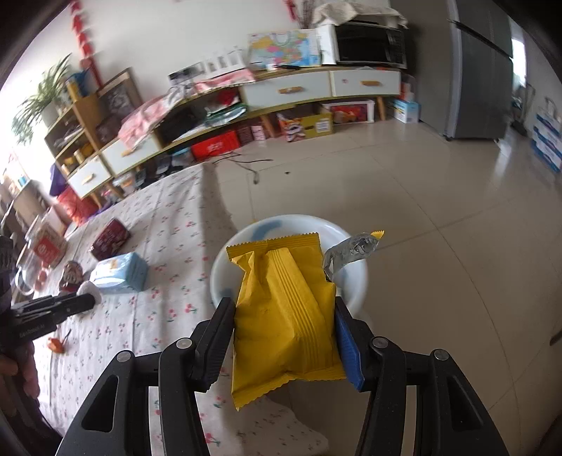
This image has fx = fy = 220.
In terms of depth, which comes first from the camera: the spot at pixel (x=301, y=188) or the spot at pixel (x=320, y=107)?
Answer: spot at pixel (x=301, y=188)
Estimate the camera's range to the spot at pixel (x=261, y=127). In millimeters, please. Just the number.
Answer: 1133
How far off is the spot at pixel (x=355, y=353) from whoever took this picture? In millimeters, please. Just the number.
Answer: 69
